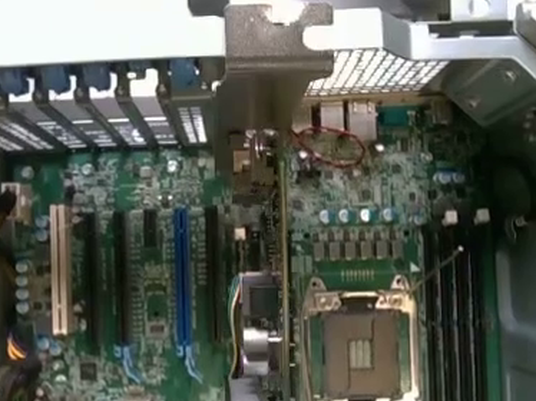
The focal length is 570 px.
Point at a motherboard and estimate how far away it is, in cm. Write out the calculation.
Pixel: (134, 244)
Endpoints: (35, 334), (494, 311)
Size in pixels = sqrt((494 - 35)^2 + (334 - 311)^2) = 460 px
Actual size ≈ 30.8 cm
Depth = focal length * actual size / size in pixels = 570 * 30.8 / 460 = 38.2 cm
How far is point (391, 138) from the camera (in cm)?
37.9
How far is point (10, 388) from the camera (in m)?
0.309
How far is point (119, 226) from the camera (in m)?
0.381
